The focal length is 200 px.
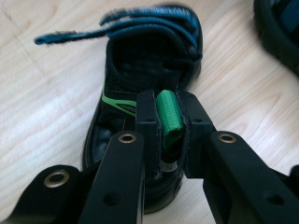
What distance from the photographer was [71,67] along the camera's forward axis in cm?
20.3

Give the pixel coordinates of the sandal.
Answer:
(149, 88)

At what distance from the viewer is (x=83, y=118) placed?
0.614ft

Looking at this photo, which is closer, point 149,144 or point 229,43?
point 149,144

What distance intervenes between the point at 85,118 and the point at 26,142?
2.16 inches

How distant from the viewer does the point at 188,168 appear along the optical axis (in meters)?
0.090

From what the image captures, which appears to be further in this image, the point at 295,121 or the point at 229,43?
the point at 229,43

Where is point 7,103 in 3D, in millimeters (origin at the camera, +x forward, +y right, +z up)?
(191, -134, 8)

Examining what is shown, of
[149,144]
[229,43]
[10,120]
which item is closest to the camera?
[149,144]

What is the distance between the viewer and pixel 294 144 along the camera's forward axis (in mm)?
183

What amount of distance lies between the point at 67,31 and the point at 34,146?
12.4cm

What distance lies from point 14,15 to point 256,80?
26.6cm

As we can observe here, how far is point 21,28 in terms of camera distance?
21.6 cm

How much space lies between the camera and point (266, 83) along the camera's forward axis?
20.1cm

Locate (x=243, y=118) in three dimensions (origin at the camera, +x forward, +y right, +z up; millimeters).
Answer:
(189, 88, -7)

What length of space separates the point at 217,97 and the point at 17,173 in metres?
0.192

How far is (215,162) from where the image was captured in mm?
71

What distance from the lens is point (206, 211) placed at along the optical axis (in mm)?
165
